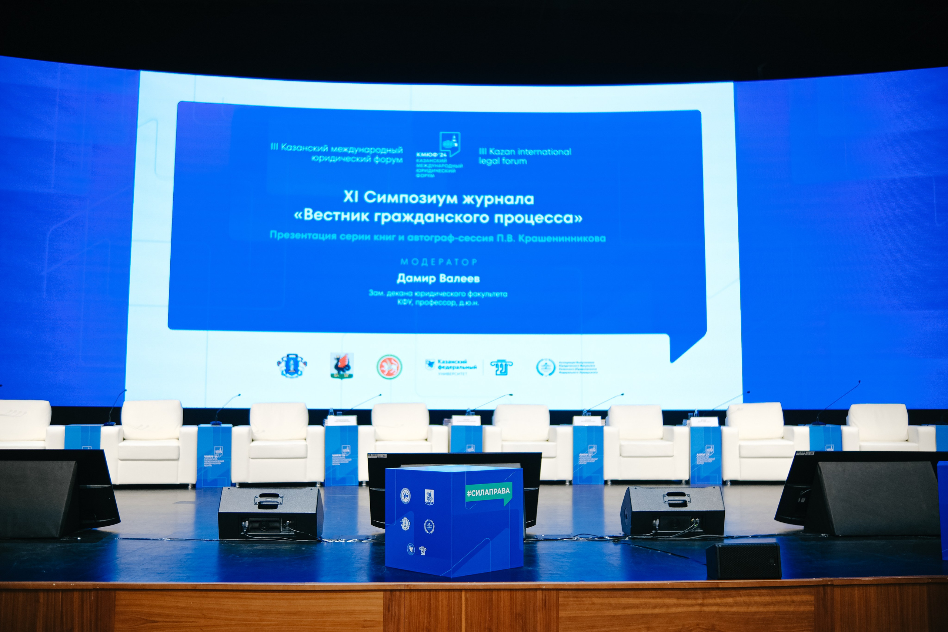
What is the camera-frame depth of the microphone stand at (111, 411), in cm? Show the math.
Opposite edges: (124, 388), (109, 425)
Real size across the view ~ 40.9 cm
Size in the image = sqrt((124 - 109)**2 + (425 - 388)**2) = 40 px
Focal length ~ 920 px
Depth = focal length * real size / size in the image = 920 * 40.9 / 40 = 940.7 cm
